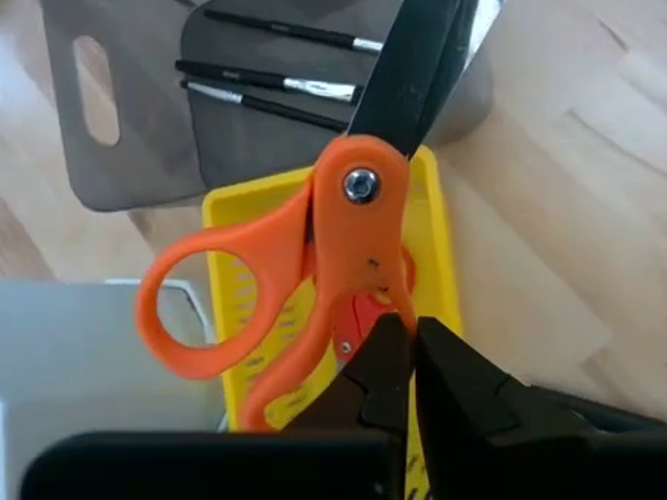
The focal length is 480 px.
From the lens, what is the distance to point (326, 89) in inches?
9.84

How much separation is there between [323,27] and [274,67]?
3.5 cm

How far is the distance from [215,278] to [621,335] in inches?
7.18

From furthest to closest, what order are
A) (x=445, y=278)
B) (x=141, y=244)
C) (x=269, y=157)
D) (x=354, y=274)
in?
(x=141, y=244) > (x=269, y=157) > (x=445, y=278) > (x=354, y=274)

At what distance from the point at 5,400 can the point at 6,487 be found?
29mm

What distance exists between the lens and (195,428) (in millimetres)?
254

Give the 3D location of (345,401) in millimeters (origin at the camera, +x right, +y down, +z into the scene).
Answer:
(2, 21, 66)

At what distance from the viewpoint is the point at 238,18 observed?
280 mm

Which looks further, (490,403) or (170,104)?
(170,104)

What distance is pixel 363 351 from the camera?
0.273 feet

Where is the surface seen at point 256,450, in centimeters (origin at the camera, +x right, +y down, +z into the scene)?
(-0.5, 1.4, 3.5)

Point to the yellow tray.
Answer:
(432, 265)

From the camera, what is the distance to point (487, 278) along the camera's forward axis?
22.4 cm

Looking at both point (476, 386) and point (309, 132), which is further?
point (309, 132)

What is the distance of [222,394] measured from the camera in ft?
0.87

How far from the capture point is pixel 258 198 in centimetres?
22.2

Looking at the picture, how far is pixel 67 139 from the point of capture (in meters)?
0.24

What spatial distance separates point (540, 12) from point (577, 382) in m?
0.17
